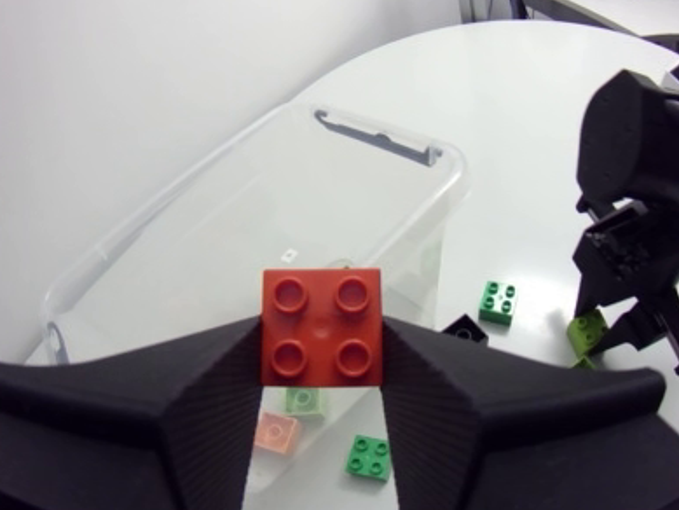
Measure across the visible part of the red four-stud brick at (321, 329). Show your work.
Actual size ≈ 3.1 cm
Endpoints: (321, 268), (321, 386)
Apparent size = 386 − 268 = 118 px
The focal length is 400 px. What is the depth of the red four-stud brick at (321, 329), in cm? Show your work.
Distance from the camera = focal length × actual size ÷ apparent size = 400 × 3.1 ÷ 118 = 10.5 cm
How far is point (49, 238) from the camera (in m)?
0.476
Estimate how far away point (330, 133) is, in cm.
32.7
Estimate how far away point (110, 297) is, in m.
0.284
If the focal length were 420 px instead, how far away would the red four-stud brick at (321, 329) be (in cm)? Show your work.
Distance from the camera = focal length × actual size ÷ apparent size = 420 × 3.1 ÷ 118 = 11.0 cm
